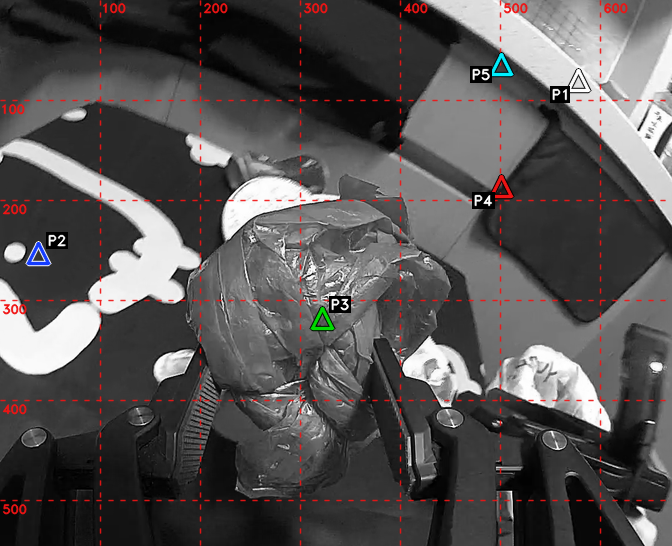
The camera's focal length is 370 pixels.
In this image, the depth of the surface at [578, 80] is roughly 33.8 cm.
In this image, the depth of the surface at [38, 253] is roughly 22.0 cm.
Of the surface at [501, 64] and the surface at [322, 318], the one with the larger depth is the surface at [501, 64].
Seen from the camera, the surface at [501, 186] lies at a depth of 45.6 cm.
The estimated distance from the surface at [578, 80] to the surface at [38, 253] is 59.4 cm.
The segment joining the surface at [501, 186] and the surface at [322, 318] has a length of 43.9 cm.
